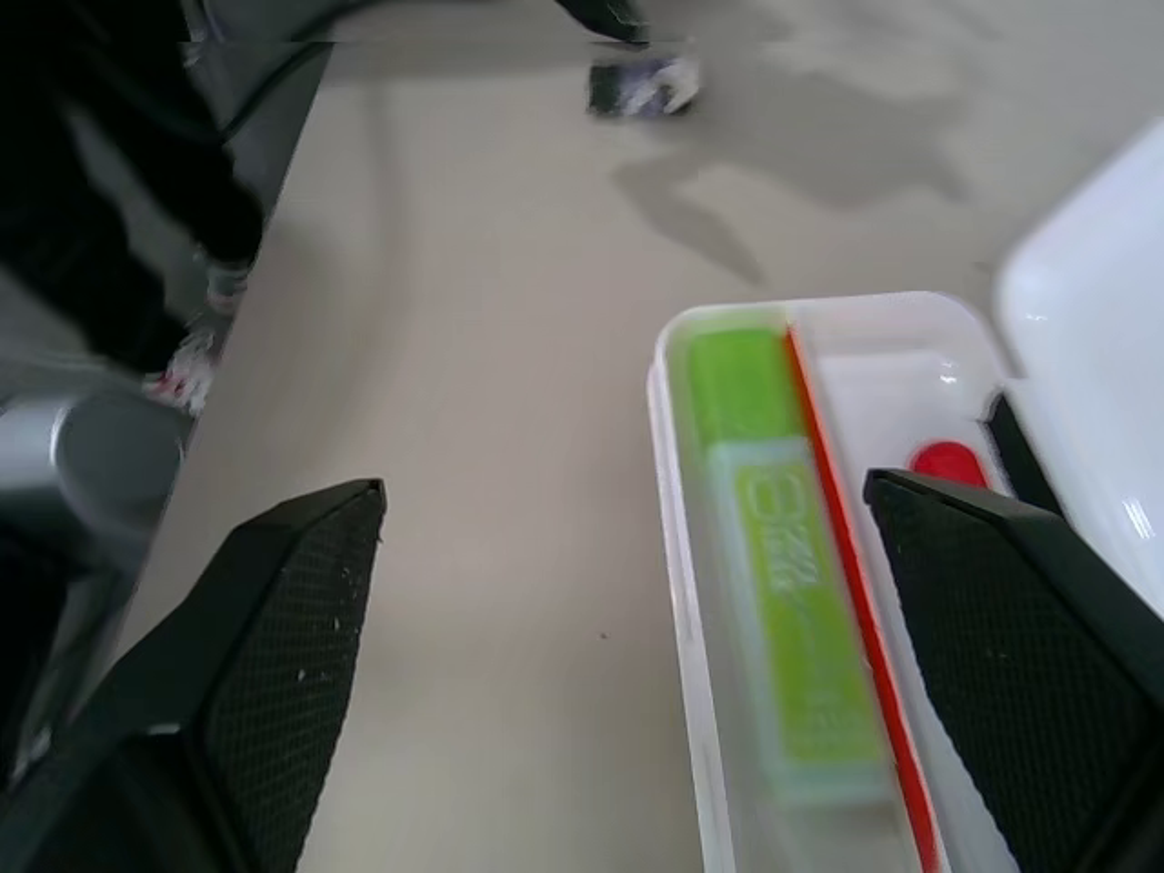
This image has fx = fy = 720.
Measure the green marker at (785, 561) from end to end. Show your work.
True size ≈ 10.8 cm
Opposite edges: (740, 329), (832, 802)
Size in the image = √((832 − 740)² + (802 − 329)²) = 482 px
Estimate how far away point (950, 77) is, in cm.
24.3
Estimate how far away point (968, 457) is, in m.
0.16
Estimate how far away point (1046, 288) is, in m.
0.17
